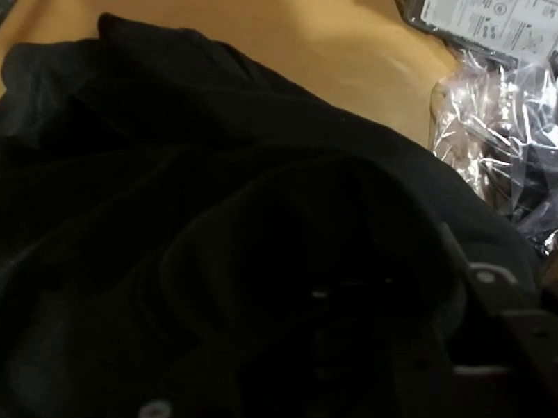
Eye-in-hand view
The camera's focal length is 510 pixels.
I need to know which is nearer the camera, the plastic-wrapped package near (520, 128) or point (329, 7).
the plastic-wrapped package near (520, 128)
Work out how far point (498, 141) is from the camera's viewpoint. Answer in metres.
about 0.364 metres
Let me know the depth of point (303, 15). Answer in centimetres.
about 41.4 centimetres
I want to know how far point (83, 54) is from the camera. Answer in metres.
about 0.366 metres
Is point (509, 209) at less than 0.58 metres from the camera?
yes
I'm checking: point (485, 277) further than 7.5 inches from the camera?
no
